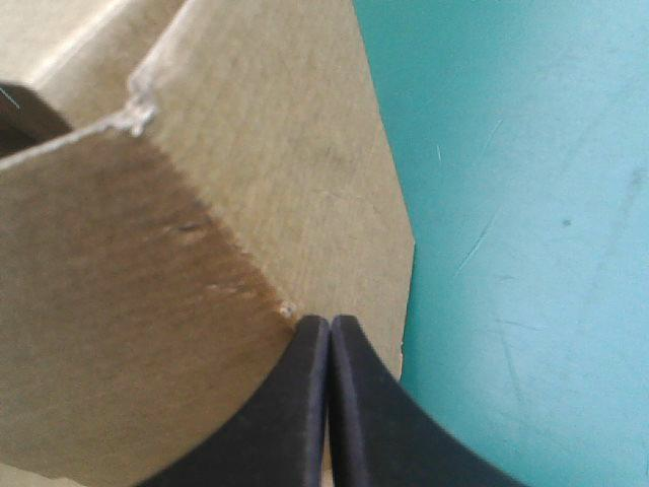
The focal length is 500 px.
teleop check: sideways distance from claw to the board at <153, 255> in cm? -> Something like 3.4cm left.
Find how much the board at <153, 255> is above or below the end effector axis, per the wrist camera. [cm] -> Should be 3.3cm up.
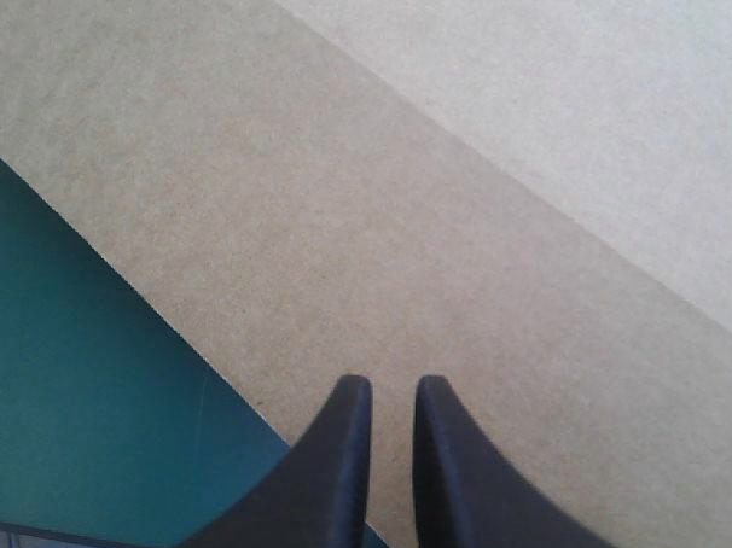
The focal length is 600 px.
teleop check: sideways distance from claw to the brown board at <364, 205> in cm? -> Something like 0.7cm left.
Find how much the brown board at <364, 205> is above or below the end effector axis, per the wrist camera. [cm] -> Should be 3.1cm up.
